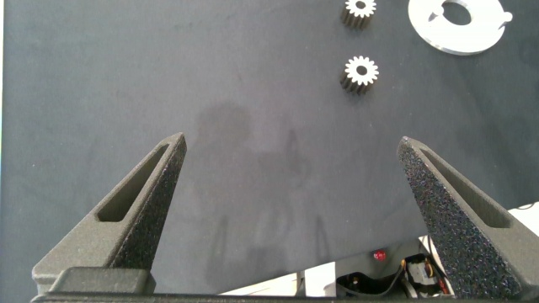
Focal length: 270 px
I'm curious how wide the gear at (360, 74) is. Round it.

Close to 0.04 m.

